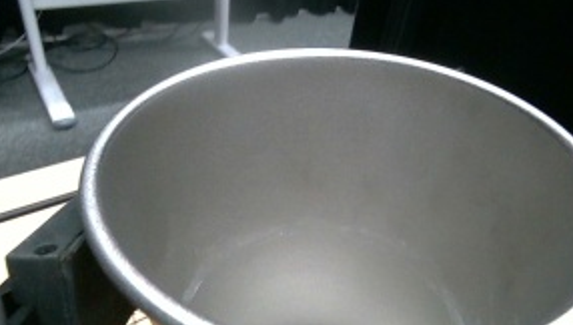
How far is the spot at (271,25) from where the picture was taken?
About 2.26 m
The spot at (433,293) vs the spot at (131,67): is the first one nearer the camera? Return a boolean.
True
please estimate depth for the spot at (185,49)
About 1.96 m
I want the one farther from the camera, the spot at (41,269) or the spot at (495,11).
The spot at (495,11)
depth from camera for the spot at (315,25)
About 2.35 m
